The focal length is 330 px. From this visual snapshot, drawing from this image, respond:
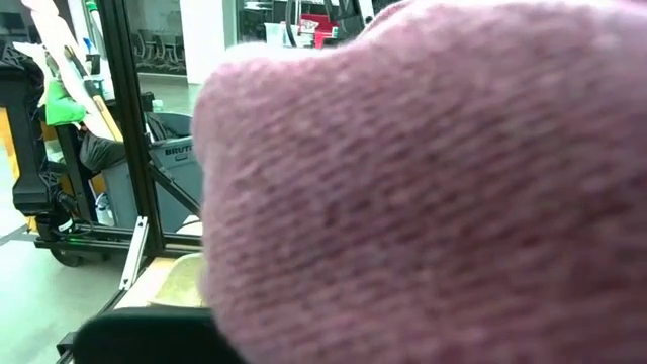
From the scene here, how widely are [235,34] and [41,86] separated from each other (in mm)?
4910

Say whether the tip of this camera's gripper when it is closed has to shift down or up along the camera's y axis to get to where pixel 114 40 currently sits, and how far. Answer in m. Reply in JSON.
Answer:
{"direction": "up", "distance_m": 0.269}

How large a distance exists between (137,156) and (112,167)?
41.20 inches

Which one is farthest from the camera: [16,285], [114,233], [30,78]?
[16,285]

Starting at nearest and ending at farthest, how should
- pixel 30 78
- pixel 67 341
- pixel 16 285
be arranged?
1. pixel 67 341
2. pixel 30 78
3. pixel 16 285

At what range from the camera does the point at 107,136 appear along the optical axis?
1530mm

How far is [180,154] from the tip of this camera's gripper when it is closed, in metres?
1.64

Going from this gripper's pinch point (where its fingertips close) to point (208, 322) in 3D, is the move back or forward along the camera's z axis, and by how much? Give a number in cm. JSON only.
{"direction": "back", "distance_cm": 7.5}

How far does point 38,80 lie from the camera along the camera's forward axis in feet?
2.13

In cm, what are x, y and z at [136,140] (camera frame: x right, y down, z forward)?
(-37.4, -8.6, 63.9)

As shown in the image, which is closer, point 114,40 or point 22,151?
point 114,40

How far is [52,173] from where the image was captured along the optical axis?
2.333ft

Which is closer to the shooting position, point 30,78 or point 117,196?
point 30,78

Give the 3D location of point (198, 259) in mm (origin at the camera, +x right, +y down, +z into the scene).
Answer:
(-269, 162, 690)

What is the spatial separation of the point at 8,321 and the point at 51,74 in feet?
3.79

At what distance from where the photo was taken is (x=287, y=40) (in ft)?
8.52

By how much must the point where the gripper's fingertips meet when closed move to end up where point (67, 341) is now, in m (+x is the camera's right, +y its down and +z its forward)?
(-0.436, 0.243, 0.420)

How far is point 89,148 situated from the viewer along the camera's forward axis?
4.770 feet

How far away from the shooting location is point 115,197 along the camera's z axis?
1.59 meters

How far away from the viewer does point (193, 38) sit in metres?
5.06

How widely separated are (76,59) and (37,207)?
3.833 ft

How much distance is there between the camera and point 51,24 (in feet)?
4.75

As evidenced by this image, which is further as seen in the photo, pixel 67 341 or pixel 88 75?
pixel 88 75

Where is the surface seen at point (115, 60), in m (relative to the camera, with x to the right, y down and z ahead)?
(-0.374, -0.219, 0.575)

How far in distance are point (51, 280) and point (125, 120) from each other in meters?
1.70

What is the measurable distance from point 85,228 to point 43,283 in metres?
1.38

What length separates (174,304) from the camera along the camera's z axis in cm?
60.9
